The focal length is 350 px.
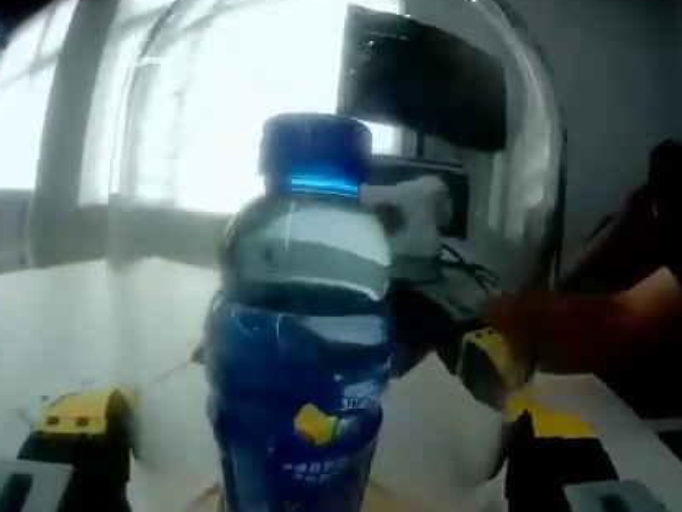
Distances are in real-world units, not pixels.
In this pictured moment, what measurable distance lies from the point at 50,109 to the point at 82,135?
0.696 m

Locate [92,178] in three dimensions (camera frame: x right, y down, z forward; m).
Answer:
(-1.479, -0.462, 1.649)

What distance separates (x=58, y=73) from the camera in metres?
1.768

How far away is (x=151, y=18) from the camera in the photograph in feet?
5.035

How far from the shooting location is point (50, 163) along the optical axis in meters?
1.770

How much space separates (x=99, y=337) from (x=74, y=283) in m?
0.367

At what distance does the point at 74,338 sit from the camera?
14.69 inches

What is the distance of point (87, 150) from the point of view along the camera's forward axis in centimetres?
166.1

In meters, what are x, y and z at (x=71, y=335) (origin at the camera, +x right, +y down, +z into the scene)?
(-0.385, 0.117, 0.378)

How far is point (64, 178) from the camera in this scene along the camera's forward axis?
172.0 cm

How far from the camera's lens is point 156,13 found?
1.526 meters

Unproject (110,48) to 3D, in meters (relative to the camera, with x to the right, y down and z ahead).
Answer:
(-1.518, -1.381, 1.619)

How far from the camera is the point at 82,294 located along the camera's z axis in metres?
0.563

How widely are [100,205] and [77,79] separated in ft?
3.594

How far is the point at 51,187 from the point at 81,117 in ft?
1.784

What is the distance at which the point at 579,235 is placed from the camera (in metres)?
1.081

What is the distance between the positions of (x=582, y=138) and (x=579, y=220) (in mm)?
323

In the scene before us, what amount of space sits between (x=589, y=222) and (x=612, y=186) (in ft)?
0.613
